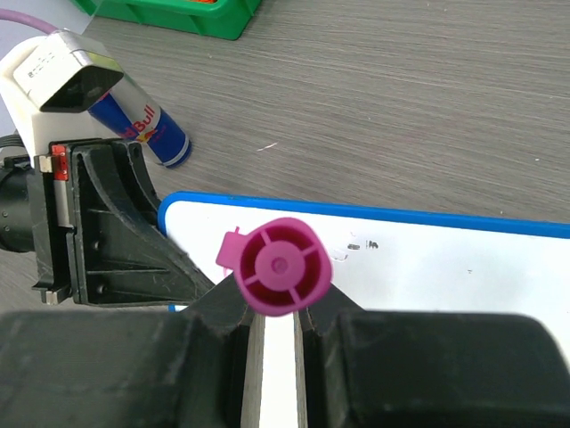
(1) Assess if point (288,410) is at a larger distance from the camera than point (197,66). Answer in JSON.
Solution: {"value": false}
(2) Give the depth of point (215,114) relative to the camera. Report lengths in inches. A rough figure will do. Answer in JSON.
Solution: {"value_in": 17}
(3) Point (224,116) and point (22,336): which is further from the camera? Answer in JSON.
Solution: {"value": "point (224,116)"}
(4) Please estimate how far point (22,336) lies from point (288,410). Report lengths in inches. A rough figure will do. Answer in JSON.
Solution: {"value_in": 10}
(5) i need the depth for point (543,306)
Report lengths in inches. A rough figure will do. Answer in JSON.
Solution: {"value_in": 6}
